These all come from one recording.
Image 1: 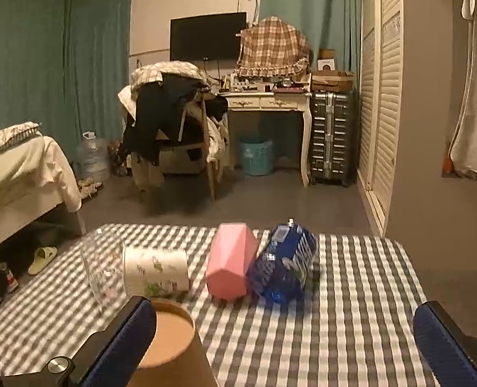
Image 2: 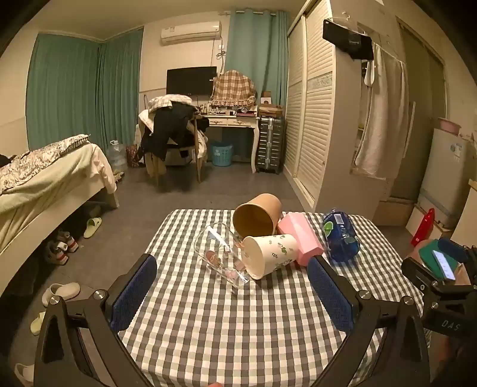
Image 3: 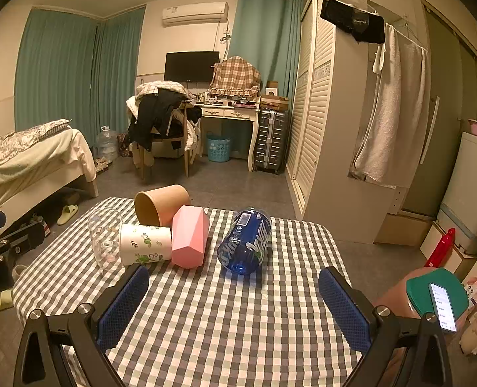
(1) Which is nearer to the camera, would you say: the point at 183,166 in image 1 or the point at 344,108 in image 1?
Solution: Should be the point at 344,108 in image 1.
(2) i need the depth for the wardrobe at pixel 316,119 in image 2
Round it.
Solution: Around 4 ft.
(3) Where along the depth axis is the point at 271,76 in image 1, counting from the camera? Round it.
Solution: That's 8 ft.
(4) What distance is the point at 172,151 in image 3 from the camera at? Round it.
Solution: It's roughly 8 ft from the lens.
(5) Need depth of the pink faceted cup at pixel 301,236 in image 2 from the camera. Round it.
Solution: Depth: 1 ft.
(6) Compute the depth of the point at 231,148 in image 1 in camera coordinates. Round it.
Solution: Estimated at 9 ft.
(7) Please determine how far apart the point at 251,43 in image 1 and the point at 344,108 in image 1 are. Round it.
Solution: 3 ft
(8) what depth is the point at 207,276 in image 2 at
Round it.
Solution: Looks like 1 ft.
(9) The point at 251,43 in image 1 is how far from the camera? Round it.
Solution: That's 8 ft.
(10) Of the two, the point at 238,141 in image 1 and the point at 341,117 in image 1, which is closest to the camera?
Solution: The point at 341,117 in image 1, by the look of it.
